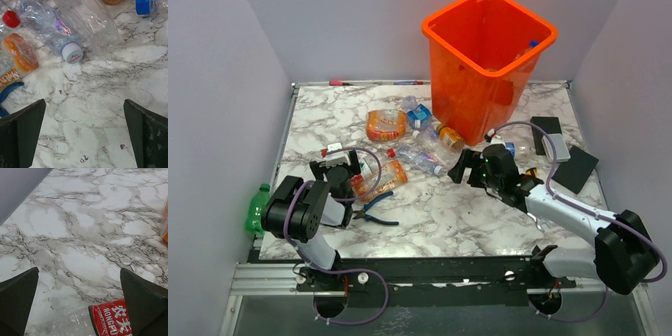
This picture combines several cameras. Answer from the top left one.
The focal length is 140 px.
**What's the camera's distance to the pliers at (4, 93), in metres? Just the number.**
0.355

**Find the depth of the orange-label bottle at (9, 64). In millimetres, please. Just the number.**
307

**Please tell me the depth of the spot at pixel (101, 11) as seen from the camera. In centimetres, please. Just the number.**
15.8

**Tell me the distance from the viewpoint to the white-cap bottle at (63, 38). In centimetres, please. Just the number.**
25.2

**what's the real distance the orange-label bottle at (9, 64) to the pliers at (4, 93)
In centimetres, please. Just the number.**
9.1

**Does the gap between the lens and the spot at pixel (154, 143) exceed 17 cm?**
no

